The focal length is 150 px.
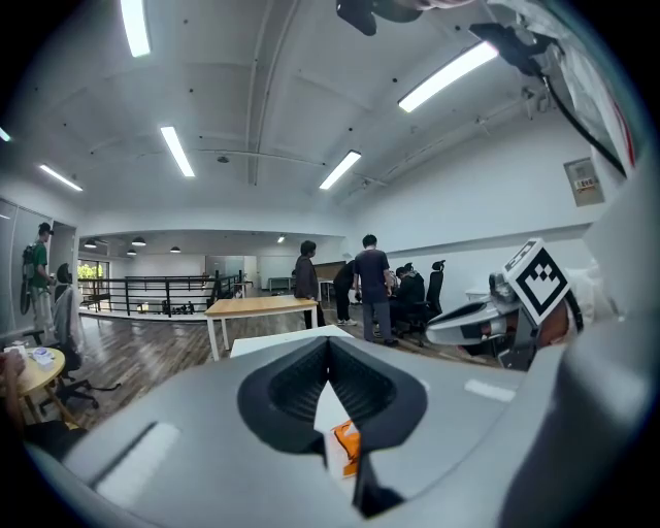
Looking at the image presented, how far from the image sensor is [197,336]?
76.78 inches

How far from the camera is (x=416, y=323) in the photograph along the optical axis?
195.1 centimetres

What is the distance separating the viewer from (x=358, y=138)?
207.1 cm

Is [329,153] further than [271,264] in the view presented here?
No

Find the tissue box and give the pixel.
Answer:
(349, 446)

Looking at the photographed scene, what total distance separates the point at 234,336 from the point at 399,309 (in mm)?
2516

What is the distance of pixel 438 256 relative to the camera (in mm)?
2198

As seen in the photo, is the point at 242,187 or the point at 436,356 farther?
the point at 242,187

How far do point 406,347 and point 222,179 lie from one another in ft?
15.106

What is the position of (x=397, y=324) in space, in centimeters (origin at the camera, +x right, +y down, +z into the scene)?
(118.8, 102.1, 237.5)

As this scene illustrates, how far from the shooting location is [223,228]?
2.876 metres

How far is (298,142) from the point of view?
2164mm

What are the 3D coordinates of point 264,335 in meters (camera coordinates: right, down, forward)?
(-0.997, 1.154, 2.254)

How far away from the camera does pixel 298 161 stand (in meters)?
2.097

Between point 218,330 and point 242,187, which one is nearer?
point 218,330

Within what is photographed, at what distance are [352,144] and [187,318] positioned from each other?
463.7 centimetres

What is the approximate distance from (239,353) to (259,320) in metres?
2.694

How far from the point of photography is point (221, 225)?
2.857 m
